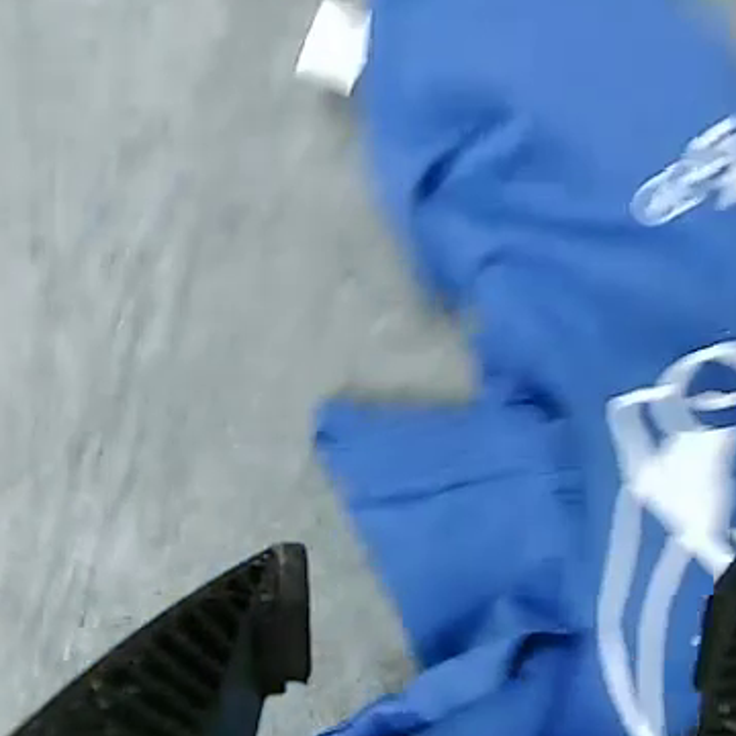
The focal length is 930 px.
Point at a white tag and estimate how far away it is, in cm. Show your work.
Location: (330, 37)
Edges: (319, 87), (353, 4)
Size in the image = √((353 - 319)² + (87 - 4)²) = 90 px
True size ≈ 2.5 cm
Distance from the camera = focal length × true size / size in the image = 930 × 2.5 / 90 = 25.8 cm
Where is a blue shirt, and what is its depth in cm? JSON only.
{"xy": [593, 348], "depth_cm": 24.0}
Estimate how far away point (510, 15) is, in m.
0.25
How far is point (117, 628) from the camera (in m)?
0.26
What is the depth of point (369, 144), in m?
0.26
